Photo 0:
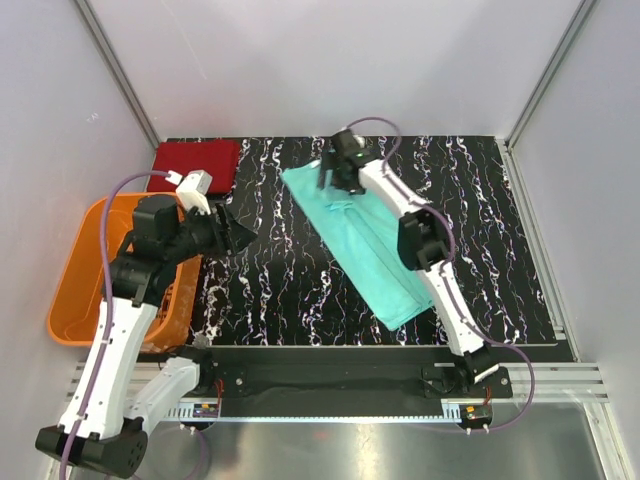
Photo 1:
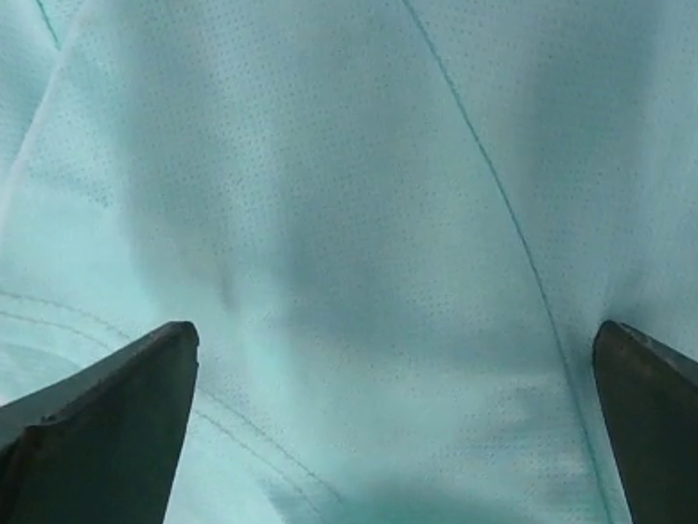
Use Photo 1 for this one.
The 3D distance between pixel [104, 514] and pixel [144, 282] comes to 7.3 cm.
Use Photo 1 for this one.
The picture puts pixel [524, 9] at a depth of 13.3 cm.
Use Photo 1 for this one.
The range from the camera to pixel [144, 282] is 17.3 cm.
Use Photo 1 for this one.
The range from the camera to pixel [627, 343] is 13.0 cm.
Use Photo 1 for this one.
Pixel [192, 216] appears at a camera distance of 16.2 cm.
